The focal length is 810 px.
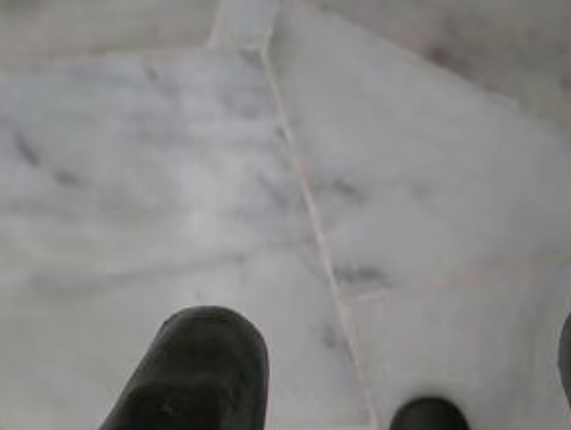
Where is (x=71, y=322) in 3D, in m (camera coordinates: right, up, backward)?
(-0.172, -0.089, -0.666)

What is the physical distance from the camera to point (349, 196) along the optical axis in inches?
25.41

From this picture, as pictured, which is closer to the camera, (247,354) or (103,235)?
(247,354)

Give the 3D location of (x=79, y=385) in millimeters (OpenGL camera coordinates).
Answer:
(-166, -140, -659)

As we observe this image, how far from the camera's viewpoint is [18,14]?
27.46 inches

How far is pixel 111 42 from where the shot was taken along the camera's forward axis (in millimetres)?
685

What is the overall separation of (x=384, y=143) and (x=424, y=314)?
0.141 meters

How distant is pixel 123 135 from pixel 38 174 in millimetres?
77

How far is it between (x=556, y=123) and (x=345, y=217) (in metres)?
0.185

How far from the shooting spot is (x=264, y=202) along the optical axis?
65.4cm

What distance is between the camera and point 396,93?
0.650m

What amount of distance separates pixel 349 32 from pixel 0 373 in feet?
1.299

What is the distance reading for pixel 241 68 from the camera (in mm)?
669

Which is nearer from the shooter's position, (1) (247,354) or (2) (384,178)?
(1) (247,354)

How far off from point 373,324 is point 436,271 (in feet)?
0.216

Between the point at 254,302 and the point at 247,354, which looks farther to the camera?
the point at 254,302

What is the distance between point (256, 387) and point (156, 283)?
578mm

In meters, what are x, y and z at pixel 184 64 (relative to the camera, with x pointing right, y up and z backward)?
(-0.080, 0.119, -0.676)

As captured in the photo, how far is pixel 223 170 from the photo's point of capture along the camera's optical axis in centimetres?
66.2

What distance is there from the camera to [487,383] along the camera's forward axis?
2.019ft

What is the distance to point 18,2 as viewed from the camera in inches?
27.50
